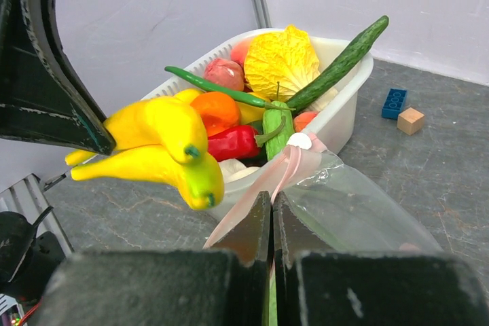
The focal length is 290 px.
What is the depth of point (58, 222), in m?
0.533
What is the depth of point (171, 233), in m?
0.464
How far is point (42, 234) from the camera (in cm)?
50.1
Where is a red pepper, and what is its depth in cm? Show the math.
Position in the image: (238, 142)
Opposite edges: (244, 125), (250, 157)
Size in the image = √((250 - 244)² + (157 - 125)²) = 33 px
Actual size ≈ 4.5 cm
Distance = focal length × actual size / size in the image = 290 × 4.5 / 33 = 39.5 cm
